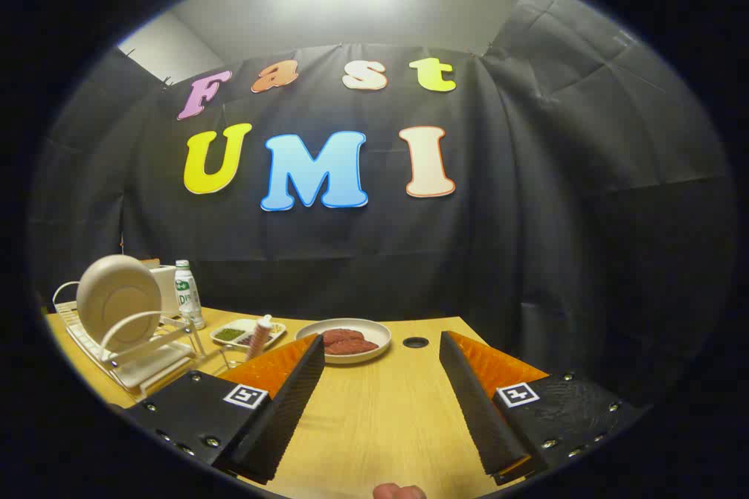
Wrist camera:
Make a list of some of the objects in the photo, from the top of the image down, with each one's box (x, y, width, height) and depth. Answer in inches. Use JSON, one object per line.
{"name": "yellow letter U", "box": [184, 123, 67, 71], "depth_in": 26.6}
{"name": "blue letter M", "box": [260, 131, 107, 80], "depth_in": 29.1}
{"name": "white bottle", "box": [175, 260, 30, 69], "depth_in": 16.4}
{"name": "pink tube", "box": [245, 315, 27, 46], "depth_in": 6.8}
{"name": "white plate", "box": [295, 318, 97, 46], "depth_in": 19.6}
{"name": "reddish-brown meat", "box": [323, 329, 41, 18], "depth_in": 18.0}
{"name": "reddish-brown meat", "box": [325, 338, 53, 17], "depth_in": 16.2}

